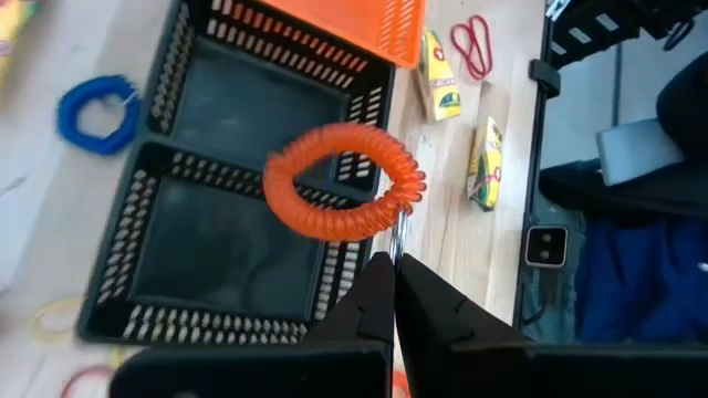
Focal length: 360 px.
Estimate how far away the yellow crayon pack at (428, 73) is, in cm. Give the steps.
Real size ≈ 3.2 cm
Edges: (417, 77), (450, 68)
Apparent size = sqrt((450 - 417)^2 + (77 - 68)^2) = 34 px
Distance = focal length * real size / apparent size = 360 * 3.2 / 34 = 33.9 cm
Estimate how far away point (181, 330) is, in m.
0.213
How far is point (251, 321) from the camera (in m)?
0.253
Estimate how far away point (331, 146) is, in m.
0.111
